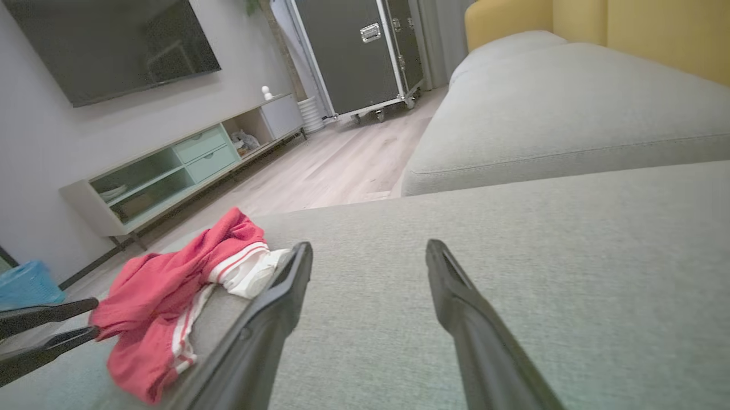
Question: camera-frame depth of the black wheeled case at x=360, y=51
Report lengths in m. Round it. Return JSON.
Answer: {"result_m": 2.26}

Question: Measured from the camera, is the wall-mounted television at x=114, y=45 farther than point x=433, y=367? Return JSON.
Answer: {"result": true}

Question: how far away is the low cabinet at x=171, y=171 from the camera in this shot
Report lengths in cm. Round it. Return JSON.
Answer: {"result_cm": 183}

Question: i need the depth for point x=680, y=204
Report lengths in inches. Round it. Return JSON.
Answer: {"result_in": 8}

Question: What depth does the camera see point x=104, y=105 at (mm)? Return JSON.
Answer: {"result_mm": 1749}

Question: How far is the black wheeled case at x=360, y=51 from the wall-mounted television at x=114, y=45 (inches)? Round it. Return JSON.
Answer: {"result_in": 66}

